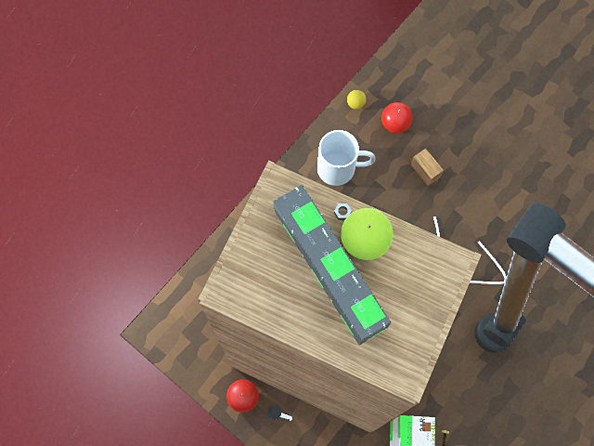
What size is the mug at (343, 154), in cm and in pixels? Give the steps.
Physical size ≈ 10.3 cm
Opposite edges: (321, 177), (356, 141)
Size in pixels = √((356 - 321)² + (177 - 141)²) = 50 px
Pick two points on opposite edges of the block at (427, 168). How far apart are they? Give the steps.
Physical size ≈ 6.5 cm
Opposite edges: (416, 154), (437, 179)
Size in pixels = √((437 - 416)² + (179 - 154)²) = 33 px
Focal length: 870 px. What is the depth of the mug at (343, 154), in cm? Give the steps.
Depth = focal length · physical size / size in pixels = 870 · 10.3 / 50 = 179.2 cm
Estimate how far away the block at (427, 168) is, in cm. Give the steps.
Depth = focal length · physical size / size in pixels = 870 · 6.5 / 33 = 171.4 cm
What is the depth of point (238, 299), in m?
1.088
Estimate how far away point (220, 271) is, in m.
1.098
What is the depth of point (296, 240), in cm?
108.1
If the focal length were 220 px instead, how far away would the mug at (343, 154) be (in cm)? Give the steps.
Depth = focal length · physical size / size in pixels = 220 · 10.3 / 50 = 45.3 cm
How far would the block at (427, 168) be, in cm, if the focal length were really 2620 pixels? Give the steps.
Depth = focal length · physical size / size in pixels = 2620 · 6.5 / 33 = 516.1 cm
